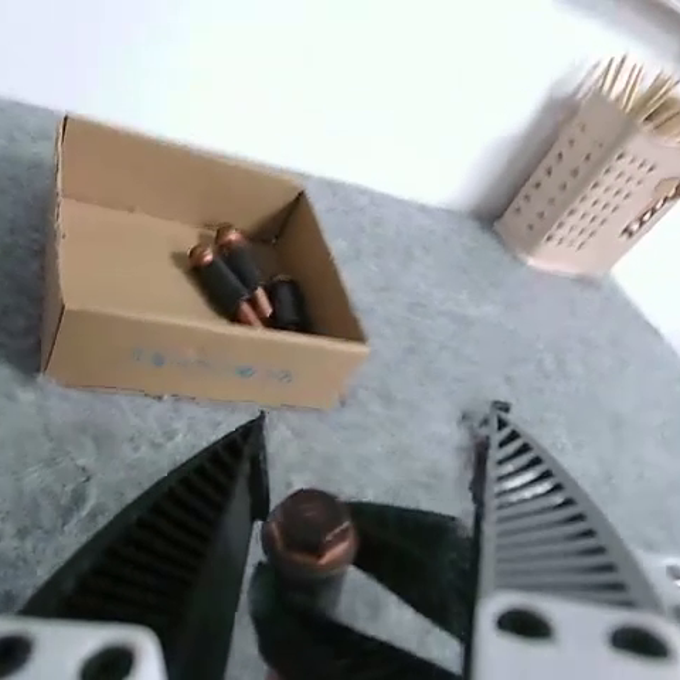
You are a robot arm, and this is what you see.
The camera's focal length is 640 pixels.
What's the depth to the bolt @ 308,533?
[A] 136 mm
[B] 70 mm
[A] 136 mm
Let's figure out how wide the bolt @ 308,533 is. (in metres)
0.021 m.
